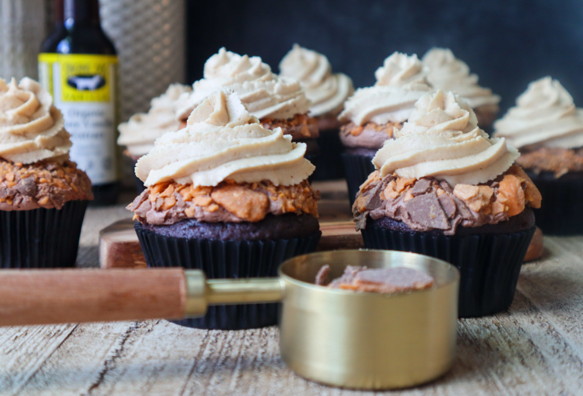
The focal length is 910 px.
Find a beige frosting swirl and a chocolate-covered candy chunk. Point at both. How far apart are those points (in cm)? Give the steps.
Beige frosting swirl: pixel (225, 150), depth ≈ 33.7 cm
Chocolate-covered candy chunk: pixel (380, 279), depth ≈ 30.0 cm
Offset in the image plane ≈ 7.0 cm
Depth offset = 33.7 - 30.0 = 3.7 cm
Total distance = √(offset in the image plane² + depth offset²) = √(7.0² + 3.7²) = 7.9 cm
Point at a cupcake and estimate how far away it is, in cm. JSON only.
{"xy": [225, 202], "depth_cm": 33.7}
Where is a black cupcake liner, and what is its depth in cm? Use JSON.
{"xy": [225, 268], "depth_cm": 34.8}
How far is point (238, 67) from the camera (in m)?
0.457
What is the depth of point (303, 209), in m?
0.354
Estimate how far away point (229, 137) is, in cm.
34.6
